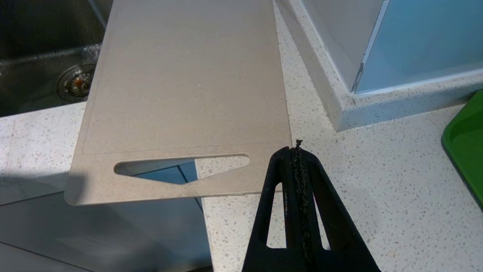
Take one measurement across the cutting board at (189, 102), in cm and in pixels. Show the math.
Actual size ≈ 25.4 cm
Edge pixels: (87, 102), (285, 102)
Size in pixels = 285 − 87 = 198 px
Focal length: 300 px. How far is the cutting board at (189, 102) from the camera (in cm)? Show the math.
Depth = focal length × actual size ÷ size in pixels = 300 × 25.4 ÷ 198 = 38.5 cm
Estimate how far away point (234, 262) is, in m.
0.289
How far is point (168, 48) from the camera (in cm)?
43.1
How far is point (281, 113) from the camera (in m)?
0.369
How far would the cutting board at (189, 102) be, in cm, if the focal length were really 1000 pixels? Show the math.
Depth = focal length × actual size ÷ size in pixels = 1000 × 25.4 ÷ 198 = 128.3 cm
